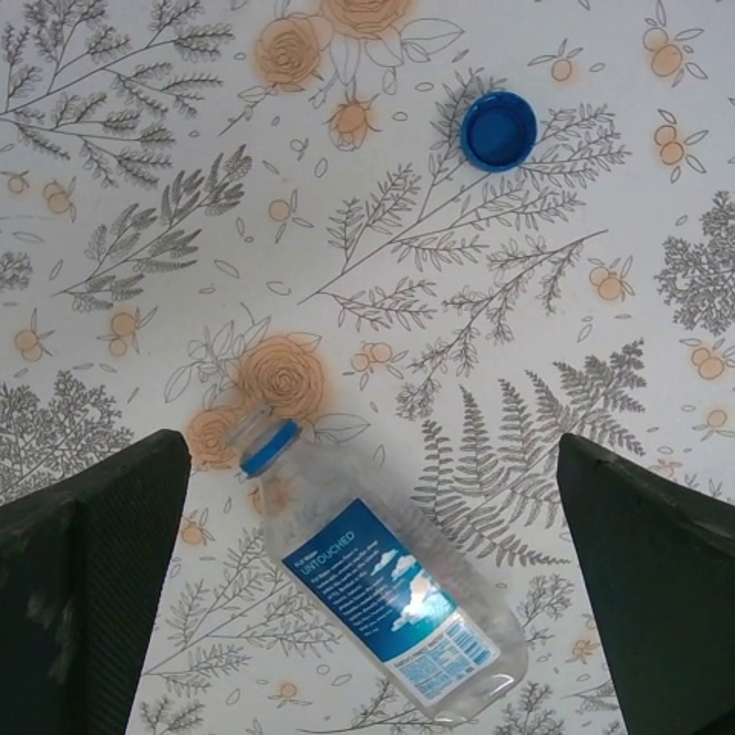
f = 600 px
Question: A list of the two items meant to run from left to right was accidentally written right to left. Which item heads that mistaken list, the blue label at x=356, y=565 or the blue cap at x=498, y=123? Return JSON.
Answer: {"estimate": "the blue cap"}

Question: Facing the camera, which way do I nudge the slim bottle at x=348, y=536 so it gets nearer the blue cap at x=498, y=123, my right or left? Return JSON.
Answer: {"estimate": "left"}

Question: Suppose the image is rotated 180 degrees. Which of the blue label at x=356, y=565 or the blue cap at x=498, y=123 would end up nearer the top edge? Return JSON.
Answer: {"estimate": "the blue label"}

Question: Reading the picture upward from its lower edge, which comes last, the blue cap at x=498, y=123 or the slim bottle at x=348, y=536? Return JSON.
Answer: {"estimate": "the blue cap"}

